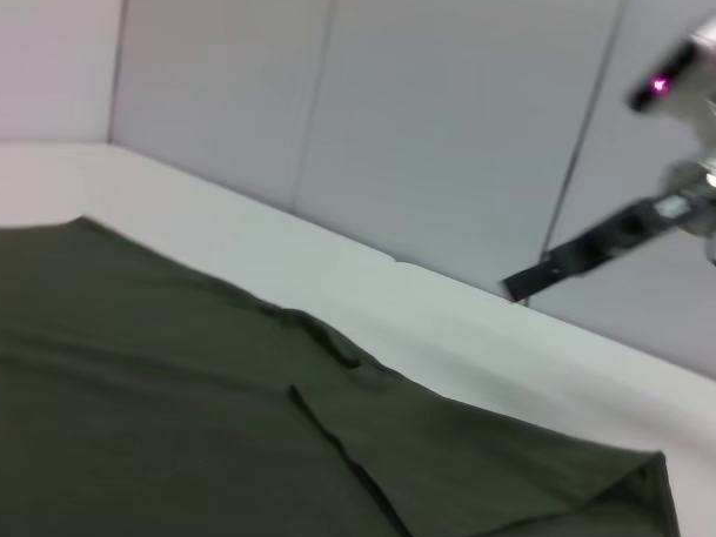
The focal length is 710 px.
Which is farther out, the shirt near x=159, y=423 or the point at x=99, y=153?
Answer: The point at x=99, y=153 sits farther back.
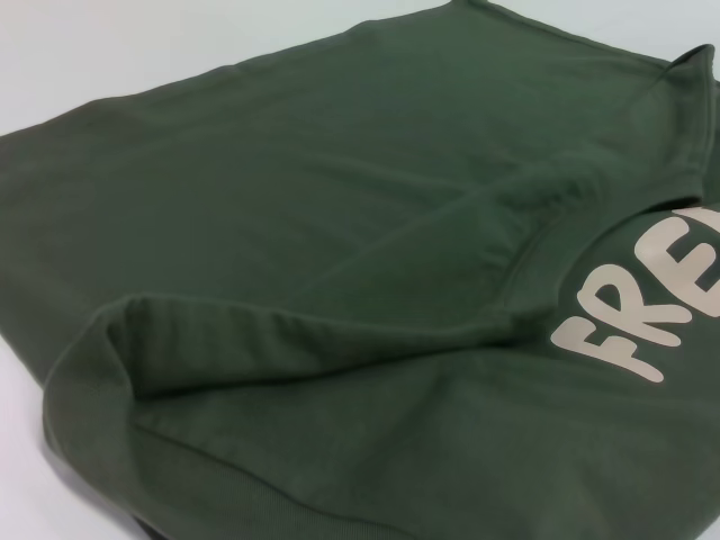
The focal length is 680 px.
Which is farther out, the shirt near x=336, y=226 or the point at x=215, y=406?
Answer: The shirt near x=336, y=226 sits farther back.
